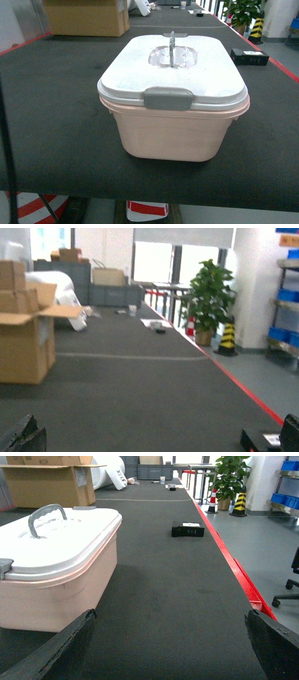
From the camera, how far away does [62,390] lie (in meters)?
0.96

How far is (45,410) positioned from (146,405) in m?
0.32

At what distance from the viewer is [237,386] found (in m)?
1.12

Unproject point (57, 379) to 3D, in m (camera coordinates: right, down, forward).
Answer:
(-0.344, 0.150, 1.048)

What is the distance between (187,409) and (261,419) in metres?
0.23

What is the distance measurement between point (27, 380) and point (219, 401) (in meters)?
0.68

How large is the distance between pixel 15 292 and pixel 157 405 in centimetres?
60.5

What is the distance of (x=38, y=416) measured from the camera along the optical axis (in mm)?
783

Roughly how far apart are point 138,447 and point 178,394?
35.5 centimetres

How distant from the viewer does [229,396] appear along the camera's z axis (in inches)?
40.52

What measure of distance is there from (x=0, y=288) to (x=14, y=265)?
0.304 ft

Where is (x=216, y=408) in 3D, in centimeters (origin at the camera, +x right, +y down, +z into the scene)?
(21.7, 22.5, 92.5)

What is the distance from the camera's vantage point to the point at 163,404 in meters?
0.93

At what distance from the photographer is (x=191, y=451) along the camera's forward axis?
68.7cm

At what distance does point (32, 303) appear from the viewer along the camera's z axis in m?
1.07

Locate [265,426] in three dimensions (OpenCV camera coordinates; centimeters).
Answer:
(34.2, 25.6, 83.6)

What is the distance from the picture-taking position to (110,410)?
0.86m

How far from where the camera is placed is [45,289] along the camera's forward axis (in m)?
1.21
